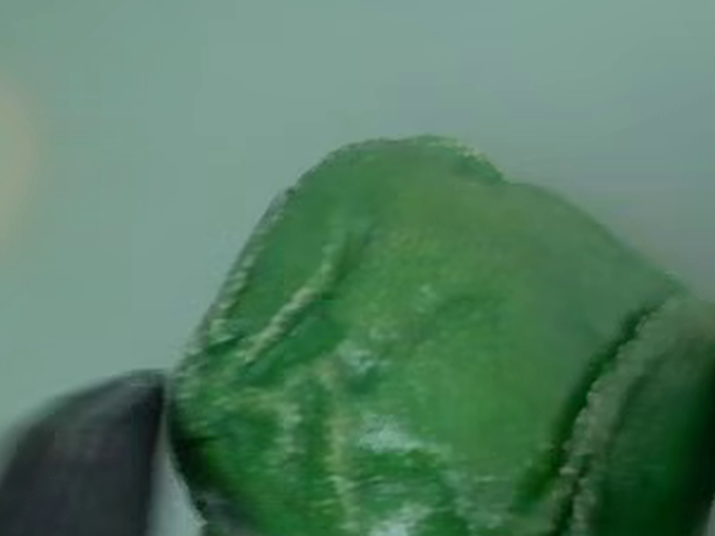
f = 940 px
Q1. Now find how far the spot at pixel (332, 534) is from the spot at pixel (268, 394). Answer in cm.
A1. About 1.4 centimeters, straight-line.

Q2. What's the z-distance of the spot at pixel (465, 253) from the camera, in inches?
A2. I'd estimate 3.4 inches.

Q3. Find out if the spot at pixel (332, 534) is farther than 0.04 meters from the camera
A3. yes

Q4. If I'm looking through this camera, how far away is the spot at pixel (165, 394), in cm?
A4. Its depth is about 10.1 centimeters.

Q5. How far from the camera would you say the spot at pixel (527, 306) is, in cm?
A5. 8.4 centimeters from the camera.

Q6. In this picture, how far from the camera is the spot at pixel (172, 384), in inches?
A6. Estimated at 3.7 inches.

